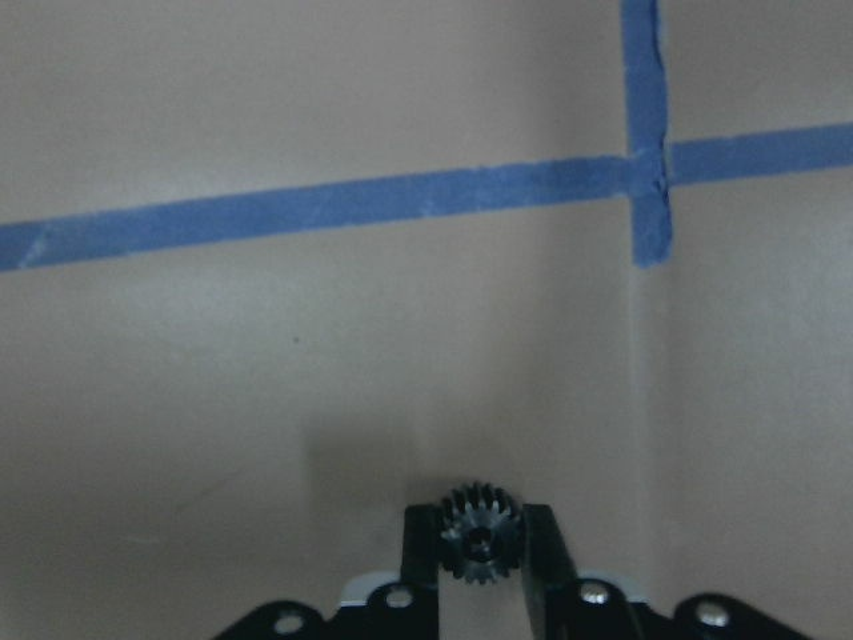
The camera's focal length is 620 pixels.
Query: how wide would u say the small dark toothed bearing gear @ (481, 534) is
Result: Roughly 0.019 meters
